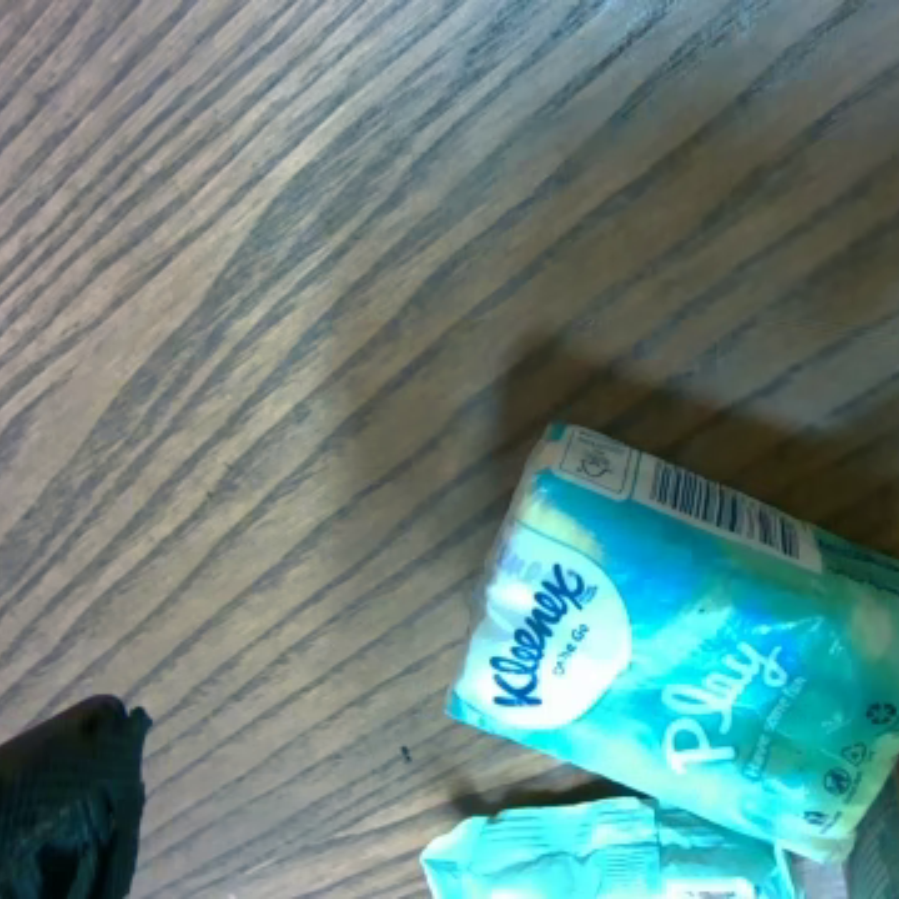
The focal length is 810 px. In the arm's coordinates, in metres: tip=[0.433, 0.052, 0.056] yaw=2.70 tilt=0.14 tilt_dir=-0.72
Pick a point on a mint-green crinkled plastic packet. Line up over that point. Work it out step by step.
Mint-green crinkled plastic packet: at (712, 653)
Spot straight below the gripper: (594, 587)
Error right in the image ≈ 0.019 m
Error up in the image ≈ -0.010 m
Image right, in the arm's axes = (cos(yaw), sin(yaw)) = (cos(2.70), sin(2.70)) = (-0.904, 0.427)
Image up, in the arm's axes = (-sin(yaw), cos(yaw)) = (-0.427, -0.904)
Move = error right · image right + error up · image up = 0.019 · (-0.904, 0.427) + (-0.010) · (-0.427, -0.904) = (-0.013, 0.017) m
New position = tip + move = (0.433, 0.052) + (-0.013, 0.017) = (0.420, 0.069) m
Distance to move = √((-0.013)² + 0.017²) = 0.021 m
Already lined up (within 0.02 m)? 0.021 ≥ 0.02, so no
